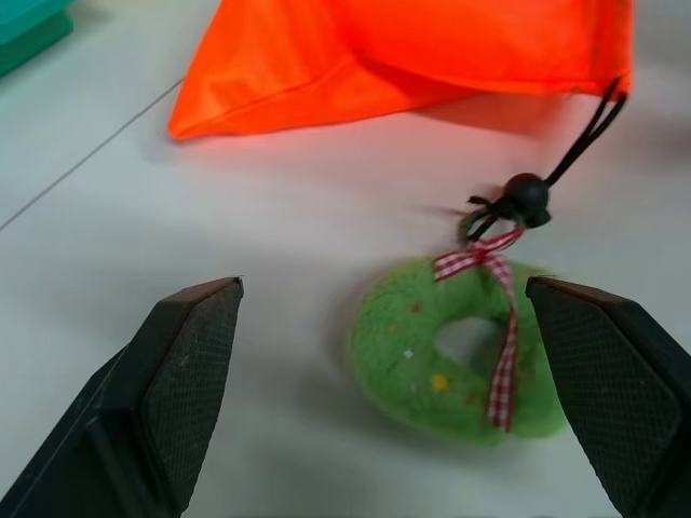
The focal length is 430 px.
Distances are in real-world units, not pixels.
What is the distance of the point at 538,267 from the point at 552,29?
0.086 meters

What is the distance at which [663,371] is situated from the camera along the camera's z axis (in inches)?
2.42

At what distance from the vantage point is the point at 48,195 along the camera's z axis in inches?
7.34

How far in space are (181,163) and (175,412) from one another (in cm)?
15.1

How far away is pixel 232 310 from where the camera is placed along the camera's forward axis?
9.9 centimetres

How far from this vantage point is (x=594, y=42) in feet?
0.486

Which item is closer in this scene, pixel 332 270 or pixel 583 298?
pixel 583 298

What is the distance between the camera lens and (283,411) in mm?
127

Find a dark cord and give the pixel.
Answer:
(588, 134)

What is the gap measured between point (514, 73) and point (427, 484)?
147 mm

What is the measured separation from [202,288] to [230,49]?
0.136 metres

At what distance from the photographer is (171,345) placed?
67 millimetres

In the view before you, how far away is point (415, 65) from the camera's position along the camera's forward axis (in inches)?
6.91

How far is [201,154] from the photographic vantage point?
0.196m

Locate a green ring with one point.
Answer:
[459, 351]

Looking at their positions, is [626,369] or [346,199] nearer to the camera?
[626,369]

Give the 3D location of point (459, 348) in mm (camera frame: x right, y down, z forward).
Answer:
(38, 29, 141)

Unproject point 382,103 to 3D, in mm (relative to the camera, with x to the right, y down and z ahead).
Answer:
(17, -73, 197)

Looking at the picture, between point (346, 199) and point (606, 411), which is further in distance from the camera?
point (346, 199)
